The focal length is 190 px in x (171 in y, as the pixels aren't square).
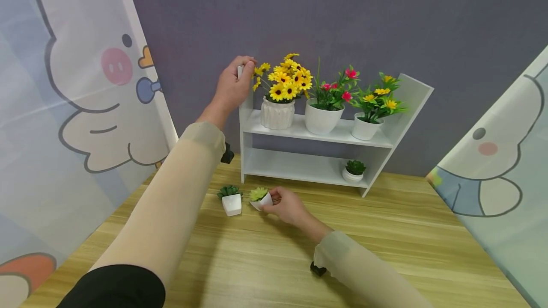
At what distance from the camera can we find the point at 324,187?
66.6 centimetres

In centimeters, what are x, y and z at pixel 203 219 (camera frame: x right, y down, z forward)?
(-19.5, 19.5, 52.0)

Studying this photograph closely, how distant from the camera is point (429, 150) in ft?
5.158

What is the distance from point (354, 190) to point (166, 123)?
0.694 m

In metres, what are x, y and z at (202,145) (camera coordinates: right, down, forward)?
(-0.125, -0.016, 0.329)

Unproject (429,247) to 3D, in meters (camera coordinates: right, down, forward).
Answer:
(0.403, 0.272, 0.507)

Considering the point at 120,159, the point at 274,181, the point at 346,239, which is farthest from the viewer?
the point at 274,181

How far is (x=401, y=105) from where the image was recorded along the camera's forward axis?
1.484 feet

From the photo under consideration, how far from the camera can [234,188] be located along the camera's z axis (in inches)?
21.37

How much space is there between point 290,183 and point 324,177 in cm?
11.7

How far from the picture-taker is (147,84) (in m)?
0.543

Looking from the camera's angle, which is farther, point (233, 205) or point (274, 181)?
point (274, 181)

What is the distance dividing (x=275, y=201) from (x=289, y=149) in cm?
23.8

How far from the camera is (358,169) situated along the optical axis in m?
0.599

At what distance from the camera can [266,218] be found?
0.544 meters

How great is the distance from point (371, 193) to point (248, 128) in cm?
47.8

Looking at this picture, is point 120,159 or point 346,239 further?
point 120,159

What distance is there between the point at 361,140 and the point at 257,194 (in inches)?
12.79

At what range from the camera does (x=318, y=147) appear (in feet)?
2.314

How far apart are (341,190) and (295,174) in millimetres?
174

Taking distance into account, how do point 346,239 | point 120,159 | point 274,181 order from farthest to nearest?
point 274,181 > point 120,159 > point 346,239

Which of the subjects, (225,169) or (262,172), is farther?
(225,169)

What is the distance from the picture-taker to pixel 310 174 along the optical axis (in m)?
0.638
